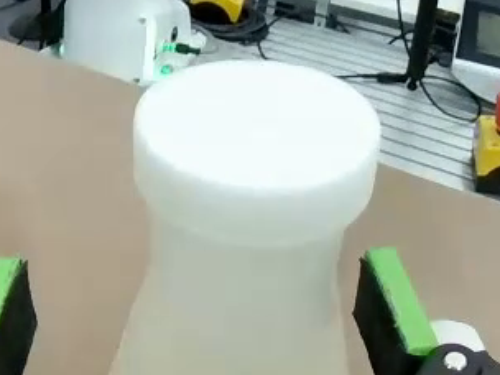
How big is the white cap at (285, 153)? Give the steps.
Real size ≈ 4.7 cm
Edges: (135, 153), (377, 153)
Size in the image = 377 − 135 = 242 px
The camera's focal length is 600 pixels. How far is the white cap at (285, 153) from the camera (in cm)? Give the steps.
Distance = focal length × real size ÷ size in the image = 600 × 4.7 ÷ 242 = 11.7 cm
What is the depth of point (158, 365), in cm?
13.6
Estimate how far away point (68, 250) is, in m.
0.325
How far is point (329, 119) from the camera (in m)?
0.120
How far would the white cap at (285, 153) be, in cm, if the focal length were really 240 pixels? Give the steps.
Distance = focal length × real size ÷ size in the image = 240 × 4.7 ÷ 242 = 4.7 cm
